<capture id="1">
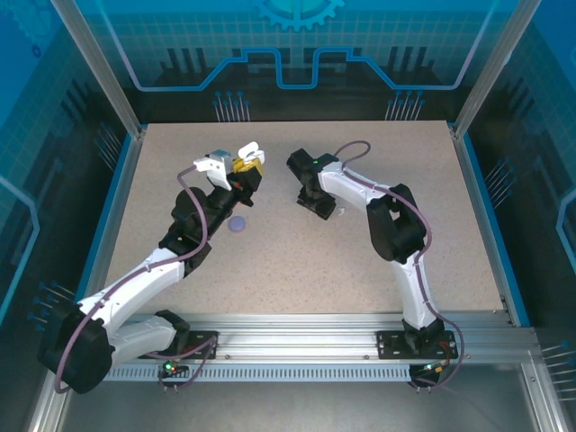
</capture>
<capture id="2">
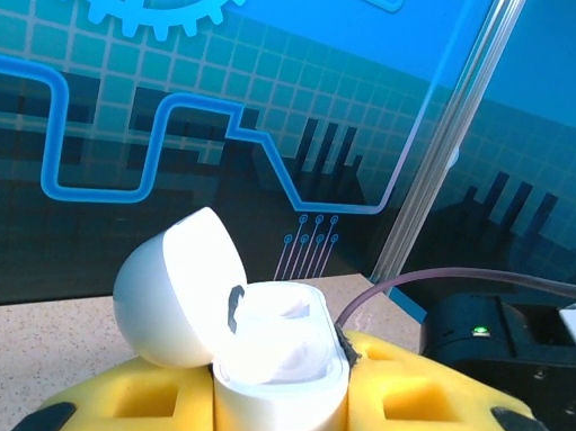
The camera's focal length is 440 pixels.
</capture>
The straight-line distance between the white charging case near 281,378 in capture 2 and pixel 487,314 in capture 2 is 17.7 cm.
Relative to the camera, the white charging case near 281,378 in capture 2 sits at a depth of 7.0 cm.
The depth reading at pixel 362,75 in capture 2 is 67.8 cm.
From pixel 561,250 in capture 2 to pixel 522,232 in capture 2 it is 6.3 cm.
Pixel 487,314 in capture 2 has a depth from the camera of 21.6 cm.
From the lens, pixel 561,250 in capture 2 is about 69.9 cm away.
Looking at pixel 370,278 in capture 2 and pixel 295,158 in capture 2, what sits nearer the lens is pixel 295,158 in capture 2.
